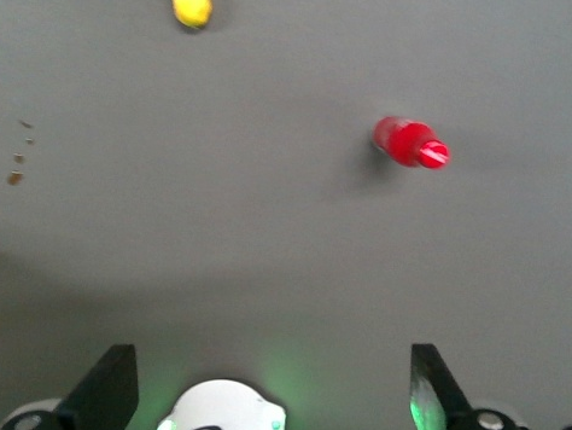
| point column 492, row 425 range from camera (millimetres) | 93 |
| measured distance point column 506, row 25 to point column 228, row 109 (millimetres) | 375 |
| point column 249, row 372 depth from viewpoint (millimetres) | 697 |
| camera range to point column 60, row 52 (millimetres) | 572 |
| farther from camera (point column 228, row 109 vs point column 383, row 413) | point column 383, row 413 |
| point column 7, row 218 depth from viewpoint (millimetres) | 625 |
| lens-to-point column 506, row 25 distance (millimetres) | 580 |
